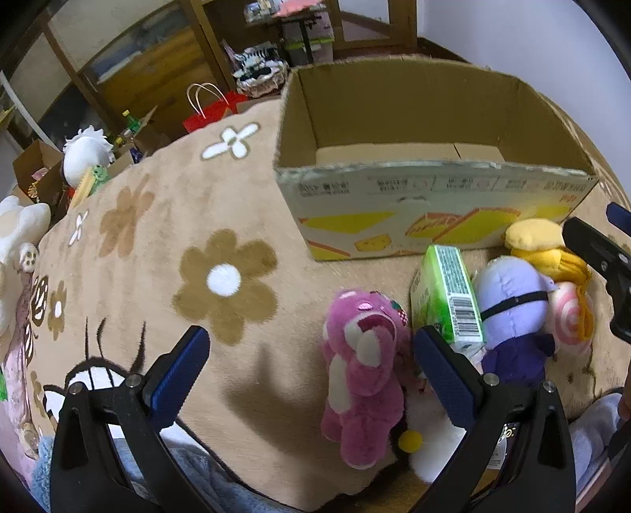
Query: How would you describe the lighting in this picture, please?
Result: Bright and fairly even.
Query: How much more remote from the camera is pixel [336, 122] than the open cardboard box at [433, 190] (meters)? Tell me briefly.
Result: By about 0.110 m.
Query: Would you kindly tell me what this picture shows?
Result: A gripper's dark jaws with blue pads reach over a tan, flower-patterned blanket holding plush toys, a green carton and an open cardboard box.
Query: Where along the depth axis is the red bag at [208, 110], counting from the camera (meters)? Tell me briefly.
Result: It's roughly 0.668 m from the lens.
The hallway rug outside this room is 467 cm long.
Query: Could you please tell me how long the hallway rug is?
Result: The hallway rug is 467 cm long.
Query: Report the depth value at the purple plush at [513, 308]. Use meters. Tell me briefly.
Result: 0.117 m, roughly.
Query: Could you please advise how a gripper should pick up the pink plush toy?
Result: Close the jaws gently around its soft body and lift it slowly.
